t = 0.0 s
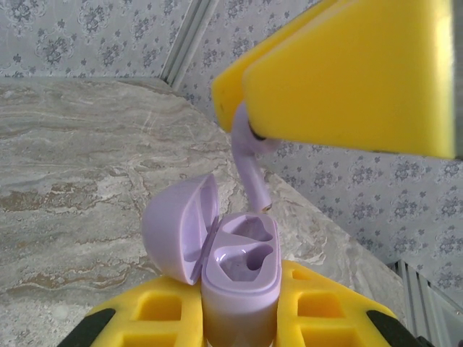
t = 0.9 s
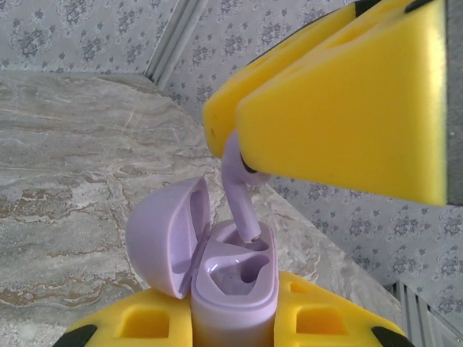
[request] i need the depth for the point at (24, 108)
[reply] 16.1 inches
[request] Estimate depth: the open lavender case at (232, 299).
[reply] 2.5 inches
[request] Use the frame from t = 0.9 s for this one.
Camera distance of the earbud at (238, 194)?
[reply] 3.3 inches
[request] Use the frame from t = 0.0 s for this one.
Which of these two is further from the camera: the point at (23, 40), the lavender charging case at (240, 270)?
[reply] the point at (23, 40)
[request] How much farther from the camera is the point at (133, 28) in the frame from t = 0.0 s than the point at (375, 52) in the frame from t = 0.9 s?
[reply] 20.8 inches
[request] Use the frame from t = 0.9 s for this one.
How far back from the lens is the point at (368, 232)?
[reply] 26.0 inches
